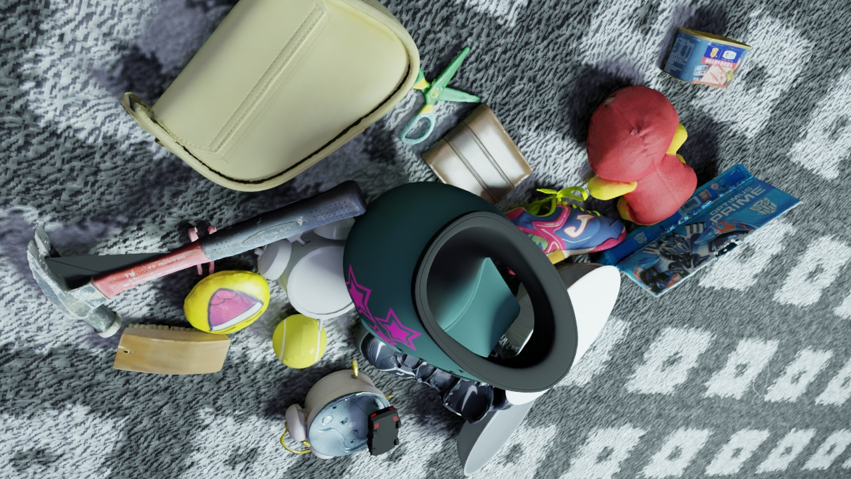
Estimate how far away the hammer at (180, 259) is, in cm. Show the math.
Edges: (27, 259), (366, 209)
True size across the view ~ 33.2 cm
Size in the image = sqrt((366 - 27)**2 + (259 - 209)**2) = 343 px
Focal length ~ 610 px
Depth = focal length * true size / size in the image = 610 * 33.2 / 343 = 59.0 cm
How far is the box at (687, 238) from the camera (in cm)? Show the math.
Edges: (599, 261), (799, 200)
True size across the view ~ 29.7 cm
Size in the image = sqrt((799 - 599)**2 + (261 - 200)**2) = 209 px
Depth = focal length * true size / size in the image = 610 * 29.7 / 209 = 86.7 cm
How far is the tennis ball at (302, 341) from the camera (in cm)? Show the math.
Edges: (299, 313), (299, 368)
True size across the view ~ 6.7 cm
Size in the image = 368 - 313 = 55 px
Depth = focal length * true size / size in the image = 610 * 6.7 / 55 = 74.3 cm
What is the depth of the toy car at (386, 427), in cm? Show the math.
Edges: (384, 407), (383, 453)
True size across the view ~ 6.2 cm
Size in the image = sqrt((384 - 383)**2 + (453 - 407)**2) = 46 px
Depth = focal length * true size / size in the image = 610 * 6.2 / 46 = 82.2 cm
